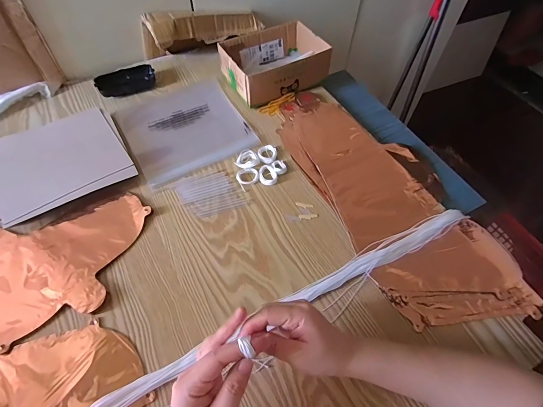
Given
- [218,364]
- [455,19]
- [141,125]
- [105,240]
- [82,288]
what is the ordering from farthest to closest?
[455,19] → [141,125] → [105,240] → [82,288] → [218,364]

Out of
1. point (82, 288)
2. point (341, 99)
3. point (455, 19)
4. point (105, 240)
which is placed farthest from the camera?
point (455, 19)

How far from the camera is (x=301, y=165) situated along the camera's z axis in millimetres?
547

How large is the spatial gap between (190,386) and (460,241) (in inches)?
16.51

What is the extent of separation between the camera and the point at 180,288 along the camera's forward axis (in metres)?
0.42

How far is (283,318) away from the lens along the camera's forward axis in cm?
29.4

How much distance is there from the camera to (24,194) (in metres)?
0.49

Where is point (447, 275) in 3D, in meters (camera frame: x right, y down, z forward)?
(0.245, 0.101, 0.449)

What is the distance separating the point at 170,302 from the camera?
41.5cm

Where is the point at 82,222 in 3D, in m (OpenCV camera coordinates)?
(-0.282, 0.029, 0.478)

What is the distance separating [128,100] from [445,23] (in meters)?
1.23

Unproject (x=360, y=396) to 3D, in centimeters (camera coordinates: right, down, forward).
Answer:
(10.2, 21.9, 36.2)

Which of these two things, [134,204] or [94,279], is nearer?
[94,279]

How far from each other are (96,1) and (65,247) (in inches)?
18.24

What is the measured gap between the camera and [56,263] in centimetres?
43.7

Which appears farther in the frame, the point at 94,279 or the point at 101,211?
the point at 101,211

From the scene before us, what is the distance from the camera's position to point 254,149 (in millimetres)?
563

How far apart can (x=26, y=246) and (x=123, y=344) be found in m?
0.21

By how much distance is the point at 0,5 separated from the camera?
1.735 ft

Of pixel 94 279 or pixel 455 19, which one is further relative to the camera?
pixel 455 19

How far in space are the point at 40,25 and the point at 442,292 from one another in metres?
0.79

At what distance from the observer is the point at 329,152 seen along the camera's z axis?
0.56 meters

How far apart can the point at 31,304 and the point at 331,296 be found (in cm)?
38.3
